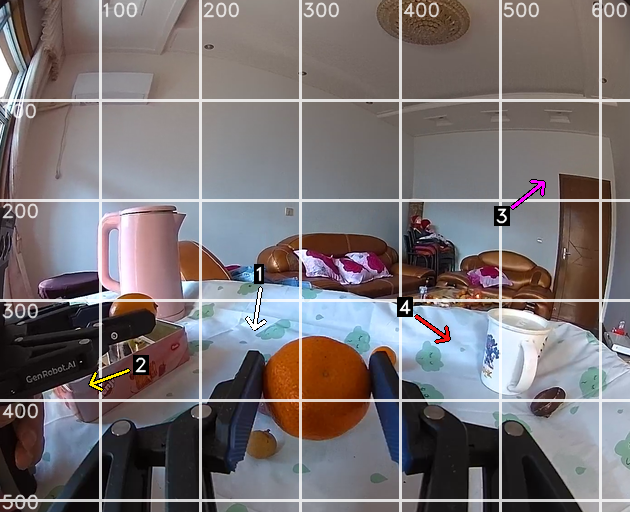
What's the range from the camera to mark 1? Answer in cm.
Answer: About 49.0 centimeters.
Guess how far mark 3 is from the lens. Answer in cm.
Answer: About 296.3 centimeters.
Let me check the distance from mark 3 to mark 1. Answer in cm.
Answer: About 440.7 centimeters.
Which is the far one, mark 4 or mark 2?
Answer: Mark 4.
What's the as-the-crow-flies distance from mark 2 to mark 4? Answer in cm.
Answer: About 48.9 centimeters.
